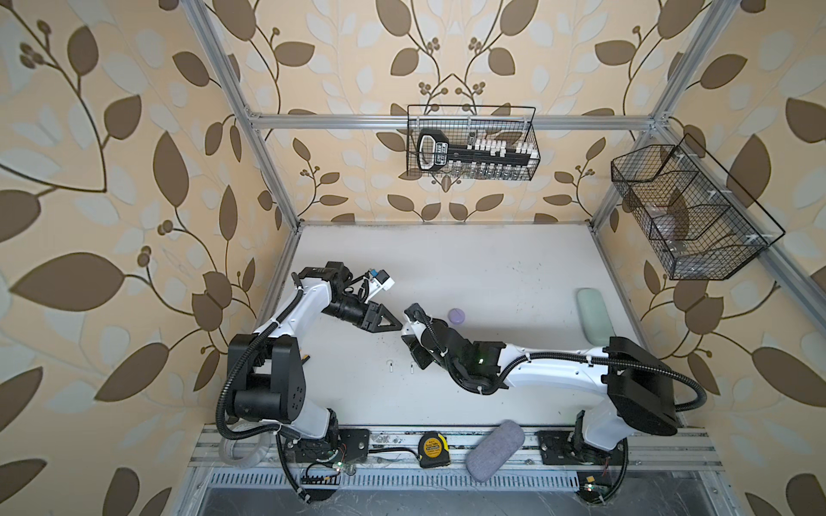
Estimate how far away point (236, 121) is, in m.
0.917
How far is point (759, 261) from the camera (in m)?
0.624
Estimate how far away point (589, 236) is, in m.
1.188
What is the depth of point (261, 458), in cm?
73.9
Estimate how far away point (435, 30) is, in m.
0.772
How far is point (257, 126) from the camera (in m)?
0.935
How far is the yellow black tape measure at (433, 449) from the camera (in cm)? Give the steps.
Real size ~ 7.2 cm
Edge pixels: (417, 449), (449, 449)
Size in the image = 449 - 417 = 32 px
Focal length ~ 320 px
Distance from the camera = focal length * real size / size in the image = 320 * 7.2 / 32 = 72.0 cm
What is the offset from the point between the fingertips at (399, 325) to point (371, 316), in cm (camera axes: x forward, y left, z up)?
-6.9, 5.8, 3.6
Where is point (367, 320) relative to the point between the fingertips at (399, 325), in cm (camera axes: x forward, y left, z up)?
-7.5, 6.7, 2.9
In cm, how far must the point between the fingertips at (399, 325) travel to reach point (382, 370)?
18.4
